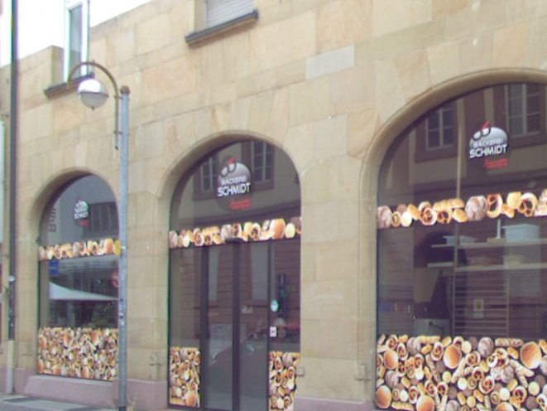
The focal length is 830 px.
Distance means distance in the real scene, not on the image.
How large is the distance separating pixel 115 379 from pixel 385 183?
5679 millimetres

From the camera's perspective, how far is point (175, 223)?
12.5 meters

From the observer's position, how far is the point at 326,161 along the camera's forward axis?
9602mm

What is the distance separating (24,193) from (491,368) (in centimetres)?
1010

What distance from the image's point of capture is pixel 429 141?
35.9 ft

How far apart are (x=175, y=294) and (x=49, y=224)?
14.3ft

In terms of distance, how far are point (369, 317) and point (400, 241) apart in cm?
103

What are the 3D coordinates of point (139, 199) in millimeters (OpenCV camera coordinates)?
(-1926, -64, 12579)

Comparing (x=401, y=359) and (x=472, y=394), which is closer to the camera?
(x=472, y=394)

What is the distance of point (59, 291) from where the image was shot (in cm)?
1563

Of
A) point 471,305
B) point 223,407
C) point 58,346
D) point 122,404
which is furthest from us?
point 471,305

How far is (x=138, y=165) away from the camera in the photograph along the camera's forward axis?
41.4ft

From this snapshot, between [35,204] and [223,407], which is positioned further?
[35,204]

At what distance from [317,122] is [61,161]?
20.2 feet

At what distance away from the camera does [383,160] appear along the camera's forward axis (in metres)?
9.28

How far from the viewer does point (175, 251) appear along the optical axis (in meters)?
12.3

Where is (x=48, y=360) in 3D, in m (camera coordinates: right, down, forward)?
(-3.87, 2.65, 14.83)

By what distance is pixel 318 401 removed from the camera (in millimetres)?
9309

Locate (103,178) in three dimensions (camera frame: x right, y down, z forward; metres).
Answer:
(-2.57, -0.38, 13.37)

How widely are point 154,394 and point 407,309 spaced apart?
4328 millimetres

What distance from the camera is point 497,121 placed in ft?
32.1

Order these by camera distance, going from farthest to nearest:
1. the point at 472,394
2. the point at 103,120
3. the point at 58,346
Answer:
the point at 58,346, the point at 103,120, the point at 472,394
